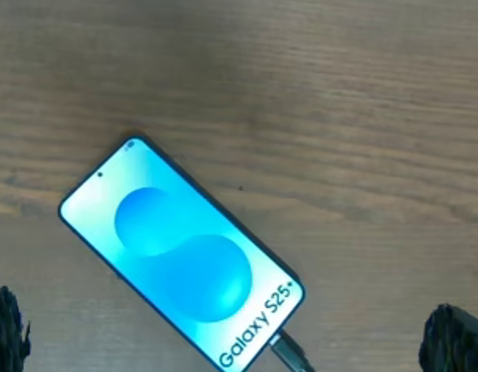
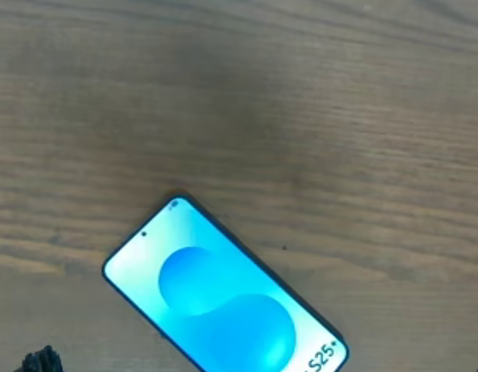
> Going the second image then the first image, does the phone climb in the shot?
yes
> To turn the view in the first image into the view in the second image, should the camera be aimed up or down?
up
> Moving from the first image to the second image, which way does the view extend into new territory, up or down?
up
